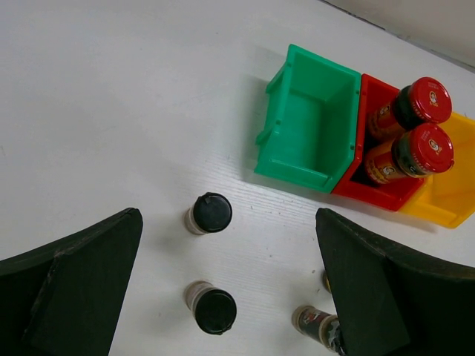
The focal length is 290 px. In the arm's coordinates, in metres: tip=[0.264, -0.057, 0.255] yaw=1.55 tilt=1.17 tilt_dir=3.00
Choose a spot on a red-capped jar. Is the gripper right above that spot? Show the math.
Red-capped jar: at (421, 152)
Where the gripper would land: (181, 242)
Offset right in the image ≈ 0.265 m
Offset up in the image ≈ 0.100 m
Image right, in the arm's axes = (cos(yaw), sin(yaw)) = (cos(1.55), sin(1.55)) = (0.021, 1.000)
Image up, in the arm's axes = (-sin(yaw), cos(yaw)) = (-1.000, 0.021)
Move = offset right × image right + offset up × image up = 0.265 × (0.021, 1.000) + 0.100 × (-1.000, 0.021) = (-0.094, 0.267) m
New position = tip + move = (0.264, -0.057) + (-0.094, 0.267) = (0.170, 0.210) m
Distance to move = √((-0.094)² + 0.267²) = 0.283 m
Lined up (within 0.02 m)? 0.283 ≥ 0.02, so no
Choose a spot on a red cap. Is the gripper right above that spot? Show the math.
Red cap: at (429, 98)
Where the gripper would land: (181, 242)
Offset right in the image ≈ 0.292 m
Offset up in the image ≈ 0.176 m
Image right, in the arm's axes = (cos(yaw), sin(yaw)) = (cos(1.55), sin(1.55)) = (0.021, 1.000)
Image up, in the arm's axes = (-sin(yaw), cos(yaw)) = (-1.000, 0.021)
Move = offset right × image right + offset up × image up = 0.292 × (0.021, 1.000) + 0.176 × (-1.000, 0.021) = (-0.170, 0.296) m
New position = tip + move = (0.264, -0.057) + (-0.170, 0.296) = (0.094, 0.239) m
Distance to move = √((-0.170)² + 0.296²) = 0.341 m
Lined up (within 0.02 m)? 0.341 ≥ 0.02, so no
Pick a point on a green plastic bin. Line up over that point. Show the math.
Green plastic bin: at (307, 137)
Where the gripper would land: (181, 242)
Offset right in the image ≈ 0.190 m
Offset up in the image ≈ 0.166 m
Image right, in the arm's axes = (cos(yaw), sin(yaw)) = (cos(1.55), sin(1.55)) = (0.021, 1.000)
Image up, in the arm's axes = (-sin(yaw), cos(yaw)) = (-1.000, 0.021)
Move = offset right × image right + offset up × image up = 0.190 × (0.021, 1.000) + 0.166 × (-1.000, 0.021) = (-0.162, 0.193) m
New position = tip + move = (0.264, -0.057) + (-0.162, 0.193) = (0.102, 0.136) m
Distance to move = √((-0.162)² + 0.193²) = 0.252 m
Lined up to begin with (within 0.02 m)? 0.252 ≥ 0.02, so no
